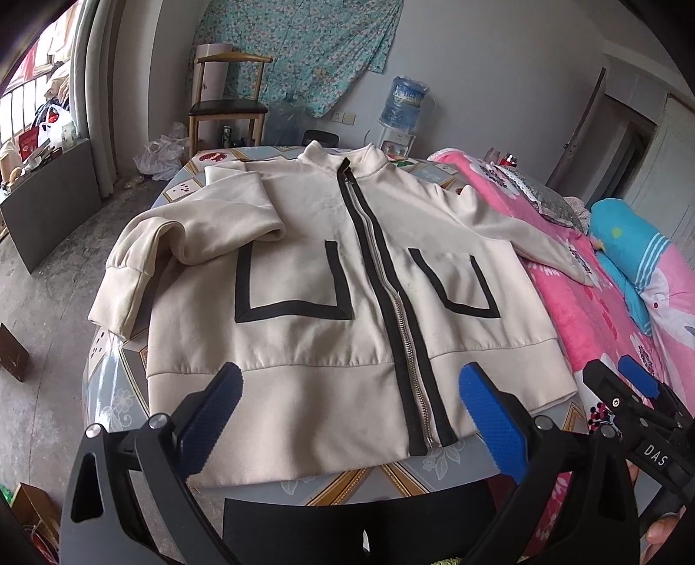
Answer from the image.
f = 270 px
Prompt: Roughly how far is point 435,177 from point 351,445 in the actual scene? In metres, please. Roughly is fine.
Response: 0.64 m

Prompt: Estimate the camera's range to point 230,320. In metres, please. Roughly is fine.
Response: 0.20 m

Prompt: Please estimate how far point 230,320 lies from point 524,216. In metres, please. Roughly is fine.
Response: 0.79 m

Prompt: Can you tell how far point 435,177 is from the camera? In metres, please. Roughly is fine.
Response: 0.61 m

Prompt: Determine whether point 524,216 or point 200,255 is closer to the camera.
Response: Point 200,255

